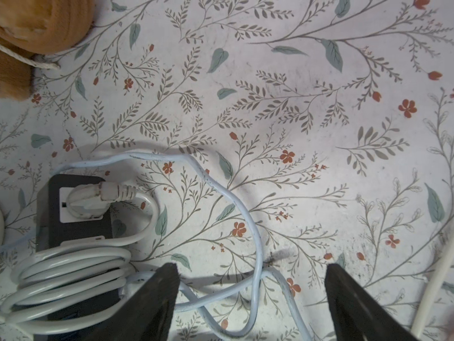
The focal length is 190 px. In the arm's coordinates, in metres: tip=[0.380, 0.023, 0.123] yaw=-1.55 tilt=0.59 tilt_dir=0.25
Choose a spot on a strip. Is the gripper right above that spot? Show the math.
Strip: pixel (55, 233)
Going straight down, the gripper lands at: (267, 230)
Gap right in the picture ≈ -0.191 m
Gap up in the picture ≈ 0.000 m
Picture right, in the arm's axes = (cos(yaw), sin(yaw)) = (cos(-1.55), sin(-1.55)) = (0.021, -1.000)
Picture up, in the arm's axes = (-sin(yaw), cos(yaw)) = (1.000, 0.021)
Move = gap right * picture right + gap up * picture up = -0.191 * (0.021, -1.000) + 0.000 * (1.000, 0.021) = (-0.004, 0.191) m
New position = tip + move = (0.380, 0.023) + (-0.004, 0.191) = (0.376, 0.214) m
Distance to move = sqrt((-0.004)^2 + 0.191^2) = 0.191 m
Lined up (within 0.02 m)? 0.191 >= 0.02, so no
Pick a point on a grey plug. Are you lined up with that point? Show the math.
Grey plug: pixel (96, 196)
Going straight down, the gripper lands at: (267, 230)
Gap right in the picture ≈ -0.161 m
Gap up in the picture ≈ 0.031 m
Picture right, in the arm's axes = (cos(yaw), sin(yaw)) = (cos(-1.55), sin(-1.55)) = (0.021, -1.000)
Picture up, in the arm's axes = (-sin(yaw), cos(yaw)) = (1.000, 0.021)
Move = gap right * picture right + gap up * picture up = -0.161 * (0.021, -1.000) + 0.031 * (1.000, 0.021) = (0.028, 0.162) m
New position = tip + move = (0.380, 0.023) + (0.028, 0.162) = (0.408, 0.185) m
Distance to move = sqrt(0.028^2 + 0.162^2) = 0.164 m
Lined up (within 0.02 m)? 0.164 >= 0.02, so no
